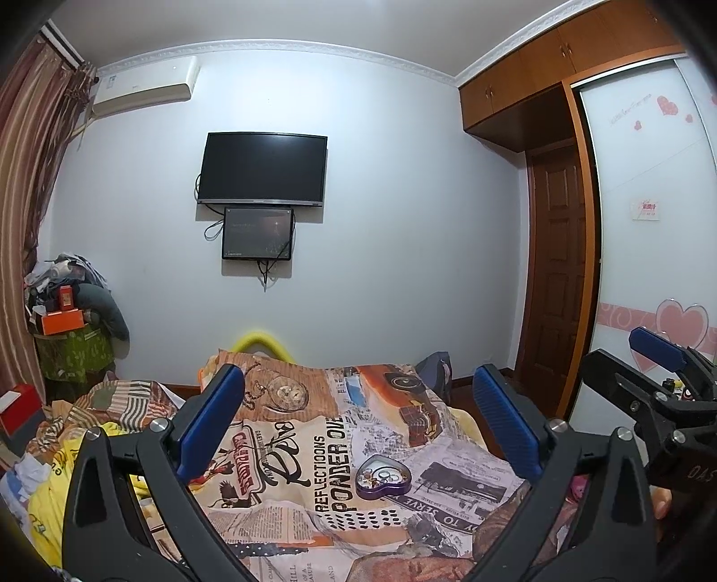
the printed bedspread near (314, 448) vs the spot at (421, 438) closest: The printed bedspread near (314, 448).
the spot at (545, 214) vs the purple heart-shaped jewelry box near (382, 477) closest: The purple heart-shaped jewelry box near (382, 477).
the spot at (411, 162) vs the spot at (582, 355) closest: The spot at (582, 355).
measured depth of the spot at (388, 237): 1.73 m.
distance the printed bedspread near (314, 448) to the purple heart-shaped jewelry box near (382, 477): 0.16 m.
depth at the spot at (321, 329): 1.67 m.
